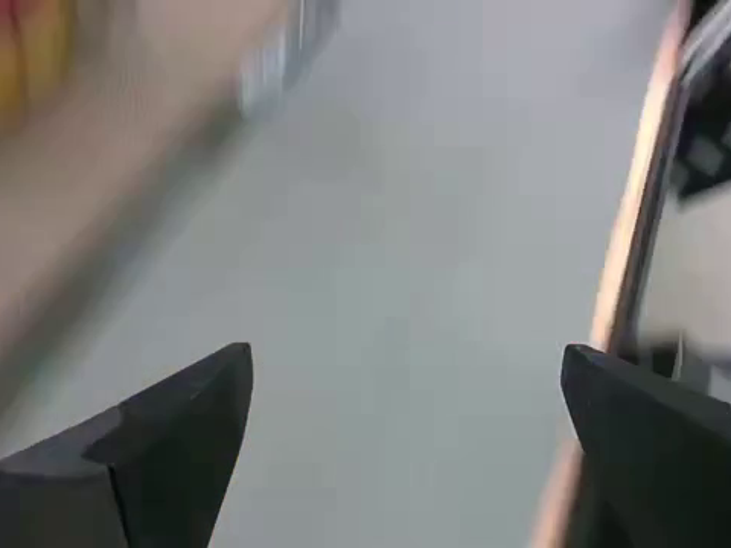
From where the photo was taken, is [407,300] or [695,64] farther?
[695,64]

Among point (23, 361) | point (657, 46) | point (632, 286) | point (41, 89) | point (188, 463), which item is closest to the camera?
point (188, 463)

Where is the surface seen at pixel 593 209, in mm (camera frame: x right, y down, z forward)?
(160, -46, 347)

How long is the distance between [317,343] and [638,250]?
247 millimetres

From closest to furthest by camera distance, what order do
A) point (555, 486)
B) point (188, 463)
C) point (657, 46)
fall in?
point (188, 463), point (555, 486), point (657, 46)

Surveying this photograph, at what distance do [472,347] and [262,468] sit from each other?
12.9 centimetres

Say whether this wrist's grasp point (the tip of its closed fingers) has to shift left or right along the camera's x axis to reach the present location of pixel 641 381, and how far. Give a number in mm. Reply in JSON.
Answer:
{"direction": "right", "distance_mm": 37}

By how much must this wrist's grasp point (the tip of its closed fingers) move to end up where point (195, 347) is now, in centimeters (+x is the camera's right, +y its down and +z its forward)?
(-8.6, 1.3, 11.2)

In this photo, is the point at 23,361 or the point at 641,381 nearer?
the point at 641,381

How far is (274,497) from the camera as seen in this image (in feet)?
0.708

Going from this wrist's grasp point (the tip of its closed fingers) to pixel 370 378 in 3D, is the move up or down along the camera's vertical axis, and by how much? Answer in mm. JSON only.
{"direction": "down", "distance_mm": 33}

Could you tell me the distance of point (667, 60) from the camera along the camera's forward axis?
43.6cm

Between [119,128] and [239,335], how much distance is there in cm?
11.5

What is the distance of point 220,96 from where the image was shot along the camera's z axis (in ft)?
0.856

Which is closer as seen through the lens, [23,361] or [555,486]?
[23,361]

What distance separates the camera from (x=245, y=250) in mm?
243

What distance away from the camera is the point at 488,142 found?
326mm

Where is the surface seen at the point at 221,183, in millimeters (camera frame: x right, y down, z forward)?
(-72, -45, 248)

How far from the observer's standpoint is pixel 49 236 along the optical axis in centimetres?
21.1

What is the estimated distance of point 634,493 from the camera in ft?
0.271

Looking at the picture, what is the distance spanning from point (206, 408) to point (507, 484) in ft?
0.740

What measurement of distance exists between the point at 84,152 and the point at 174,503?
0.675ft

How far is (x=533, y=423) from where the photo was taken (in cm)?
27.8

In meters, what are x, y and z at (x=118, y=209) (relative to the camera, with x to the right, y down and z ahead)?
(-0.113, -0.030, 0.225)

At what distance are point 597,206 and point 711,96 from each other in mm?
340

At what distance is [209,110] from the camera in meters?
0.256

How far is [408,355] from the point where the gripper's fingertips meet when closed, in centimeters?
15.3
